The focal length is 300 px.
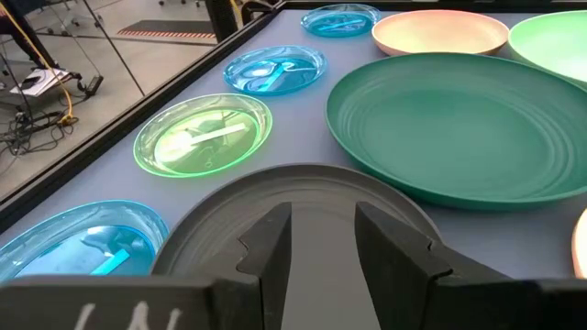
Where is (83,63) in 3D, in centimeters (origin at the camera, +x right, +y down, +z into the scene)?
(-209.0, -103.0, 289.5)

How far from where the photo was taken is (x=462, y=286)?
49 millimetres

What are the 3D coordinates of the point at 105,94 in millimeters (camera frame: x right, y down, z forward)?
(-1590, -613, 2462)

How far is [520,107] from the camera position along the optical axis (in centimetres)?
32.0

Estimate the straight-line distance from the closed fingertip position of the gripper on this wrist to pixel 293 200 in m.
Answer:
0.15

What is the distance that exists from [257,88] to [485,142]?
11.47 inches

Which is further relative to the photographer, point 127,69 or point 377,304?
point 127,69

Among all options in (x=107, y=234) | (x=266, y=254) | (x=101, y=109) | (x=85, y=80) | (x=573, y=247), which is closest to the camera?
(x=266, y=254)

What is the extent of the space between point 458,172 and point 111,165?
1.197 ft

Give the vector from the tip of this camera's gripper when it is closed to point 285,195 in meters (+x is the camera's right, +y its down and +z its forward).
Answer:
(-0.019, 0.006, 0.156)

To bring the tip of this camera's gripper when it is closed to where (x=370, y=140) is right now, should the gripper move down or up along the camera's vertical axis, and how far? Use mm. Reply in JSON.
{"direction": "up", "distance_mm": 48}

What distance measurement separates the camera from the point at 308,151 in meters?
0.32

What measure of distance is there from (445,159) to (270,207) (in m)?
0.17

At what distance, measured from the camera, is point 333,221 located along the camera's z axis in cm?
24.7

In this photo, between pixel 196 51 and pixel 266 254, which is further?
pixel 196 51

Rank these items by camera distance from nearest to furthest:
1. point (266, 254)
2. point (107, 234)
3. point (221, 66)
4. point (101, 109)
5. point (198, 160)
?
point (266, 254)
point (107, 234)
point (198, 160)
point (221, 66)
point (101, 109)

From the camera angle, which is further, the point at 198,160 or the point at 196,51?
the point at 196,51

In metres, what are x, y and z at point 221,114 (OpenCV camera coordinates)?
(-0.097, -0.070, 0.386)

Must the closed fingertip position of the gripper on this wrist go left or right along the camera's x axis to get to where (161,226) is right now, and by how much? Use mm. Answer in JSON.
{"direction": "left", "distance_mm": 126}

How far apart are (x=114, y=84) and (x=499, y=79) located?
295.4 centimetres

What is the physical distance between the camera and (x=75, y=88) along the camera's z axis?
100.21 inches

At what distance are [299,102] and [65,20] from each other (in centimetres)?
461.7

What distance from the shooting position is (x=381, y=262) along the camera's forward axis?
81 mm

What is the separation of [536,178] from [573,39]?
1.021 feet

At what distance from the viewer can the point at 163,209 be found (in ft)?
0.92

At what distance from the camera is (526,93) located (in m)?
0.33

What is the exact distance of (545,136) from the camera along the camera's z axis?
0.28 metres
